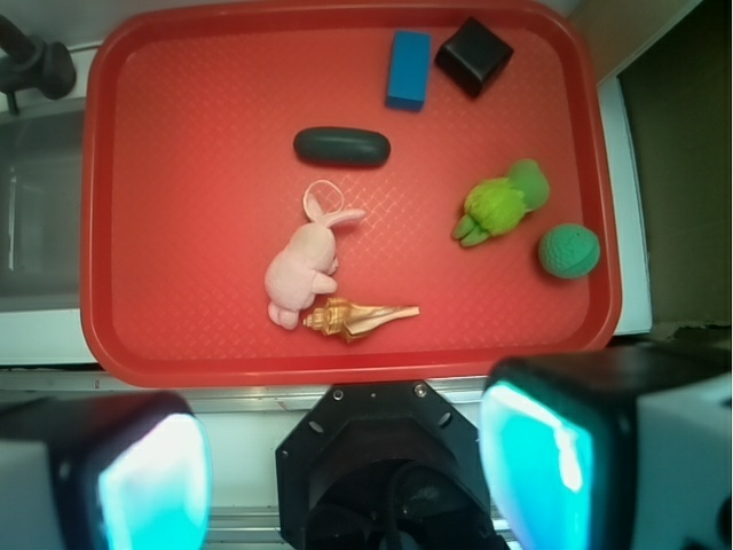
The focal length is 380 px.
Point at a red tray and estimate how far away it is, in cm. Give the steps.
Position in the image: (172, 334)
Endpoints: (82, 198), (608, 182)
Size in pixels = √((608 - 82)² + (198 - 182)²) = 526 px
Real size ≈ 40.6 cm
Depth = focal length × real size / size in pixels = 380 × 40.6 / 526 = 29.3 cm
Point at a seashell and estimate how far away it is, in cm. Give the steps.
Position in the image: (352, 317)
Endpoints: (358, 338), (362, 305)
Size in pixels = √((362 - 358)² + (338 - 305)²) = 33 px
Real size ≈ 2.5 cm
Depth = focal length × real size / size in pixels = 380 × 2.5 / 33 = 28.8 cm
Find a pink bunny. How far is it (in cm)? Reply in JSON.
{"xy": [301, 268], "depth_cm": 25.7}
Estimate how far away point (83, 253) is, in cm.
27.0
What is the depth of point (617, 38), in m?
0.253
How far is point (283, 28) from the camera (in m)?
0.297
